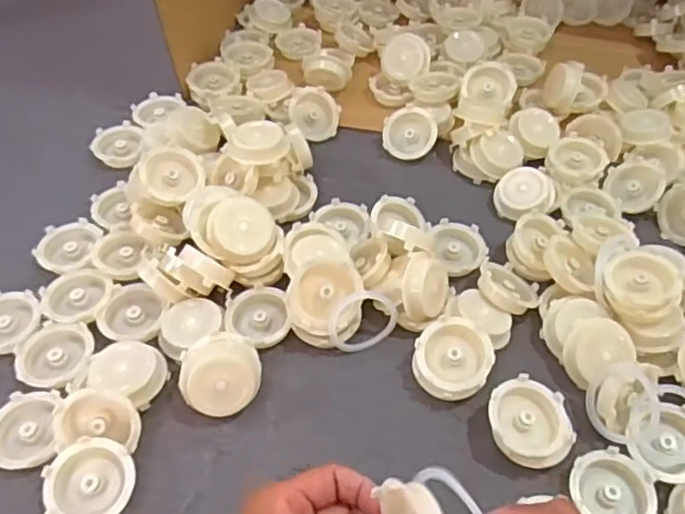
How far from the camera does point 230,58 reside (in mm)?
742

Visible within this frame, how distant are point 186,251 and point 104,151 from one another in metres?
0.224

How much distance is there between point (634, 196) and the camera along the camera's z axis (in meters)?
0.609

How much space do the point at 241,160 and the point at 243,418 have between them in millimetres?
238

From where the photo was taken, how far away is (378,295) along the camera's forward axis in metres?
0.503

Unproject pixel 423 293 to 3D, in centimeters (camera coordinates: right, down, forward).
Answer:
(6.5, 2.9, 49.3)

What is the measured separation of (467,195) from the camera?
62.5 centimetres

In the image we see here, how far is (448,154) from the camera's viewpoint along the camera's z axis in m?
0.662

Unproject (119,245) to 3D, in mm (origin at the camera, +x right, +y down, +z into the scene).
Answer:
(-206, -11, 585)

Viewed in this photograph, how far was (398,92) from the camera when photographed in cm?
72.6

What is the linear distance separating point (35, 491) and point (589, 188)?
549 millimetres

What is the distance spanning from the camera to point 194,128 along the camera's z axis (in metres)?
0.644

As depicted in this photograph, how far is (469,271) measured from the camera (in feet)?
1.811

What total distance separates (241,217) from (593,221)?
315mm

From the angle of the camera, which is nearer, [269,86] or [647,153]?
[647,153]

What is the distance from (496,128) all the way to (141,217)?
35.8cm

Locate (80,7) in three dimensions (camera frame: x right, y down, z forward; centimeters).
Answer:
(-37.8, -36.1, 91.4)

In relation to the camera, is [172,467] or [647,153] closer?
[172,467]

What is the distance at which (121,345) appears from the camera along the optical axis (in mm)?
489

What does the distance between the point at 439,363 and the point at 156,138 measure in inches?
15.07

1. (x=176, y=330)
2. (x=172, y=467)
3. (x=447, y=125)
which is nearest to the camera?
(x=172, y=467)

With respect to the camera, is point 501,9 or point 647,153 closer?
point 647,153

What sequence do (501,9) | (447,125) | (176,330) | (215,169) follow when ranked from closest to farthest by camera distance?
(176,330) < (215,169) < (447,125) < (501,9)
